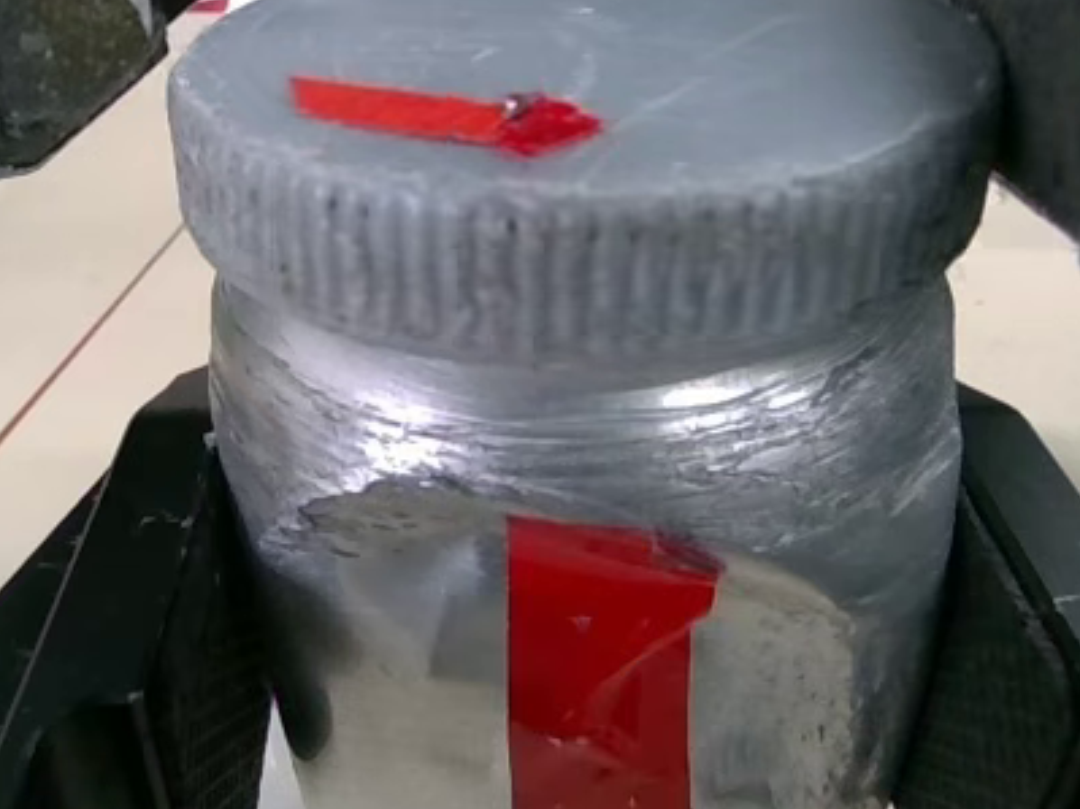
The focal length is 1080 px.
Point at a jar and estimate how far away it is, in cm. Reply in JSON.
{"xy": [588, 420], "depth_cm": 5.6}
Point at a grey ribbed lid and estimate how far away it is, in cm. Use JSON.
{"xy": [334, 225], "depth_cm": 5.4}
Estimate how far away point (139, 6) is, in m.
0.09
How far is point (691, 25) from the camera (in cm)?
6.5
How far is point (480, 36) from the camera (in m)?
0.07
